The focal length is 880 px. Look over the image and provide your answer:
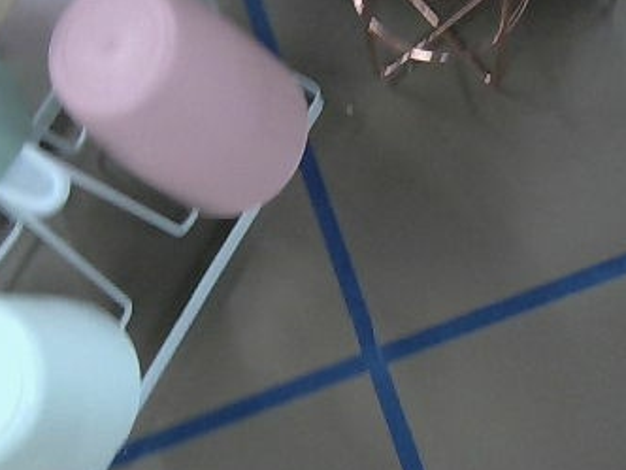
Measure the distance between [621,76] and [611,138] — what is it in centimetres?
3.5

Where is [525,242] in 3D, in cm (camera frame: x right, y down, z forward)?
(10.9, 0.4, 44.3)

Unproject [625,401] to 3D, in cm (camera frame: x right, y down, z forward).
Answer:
(15.2, 8.1, 41.8)

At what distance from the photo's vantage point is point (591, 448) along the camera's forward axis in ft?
1.36

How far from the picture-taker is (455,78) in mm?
469

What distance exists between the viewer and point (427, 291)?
0.44 m

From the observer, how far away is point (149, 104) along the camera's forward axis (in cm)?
32.8

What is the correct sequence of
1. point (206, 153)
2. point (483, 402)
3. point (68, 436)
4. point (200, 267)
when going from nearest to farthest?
point (68, 436), point (206, 153), point (483, 402), point (200, 267)

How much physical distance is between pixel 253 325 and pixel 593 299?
0.17 metres

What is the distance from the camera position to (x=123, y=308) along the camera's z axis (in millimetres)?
464

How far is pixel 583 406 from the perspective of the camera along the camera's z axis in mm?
420

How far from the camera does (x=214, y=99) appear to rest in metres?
0.34

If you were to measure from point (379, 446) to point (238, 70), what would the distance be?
0.644 ft

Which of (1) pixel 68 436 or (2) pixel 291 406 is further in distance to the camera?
(2) pixel 291 406

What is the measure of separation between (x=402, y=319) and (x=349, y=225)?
0.187ft

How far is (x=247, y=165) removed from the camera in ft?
1.24

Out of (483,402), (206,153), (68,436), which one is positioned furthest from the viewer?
(483,402)

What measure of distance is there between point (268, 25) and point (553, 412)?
25.8 centimetres

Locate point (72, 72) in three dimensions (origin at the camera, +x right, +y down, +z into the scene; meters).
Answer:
(-0.088, -0.059, 0.328)

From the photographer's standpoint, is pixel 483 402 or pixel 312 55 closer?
pixel 483 402

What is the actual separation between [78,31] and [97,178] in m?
0.16

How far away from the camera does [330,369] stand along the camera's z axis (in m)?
0.44

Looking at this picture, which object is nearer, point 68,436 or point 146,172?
point 68,436
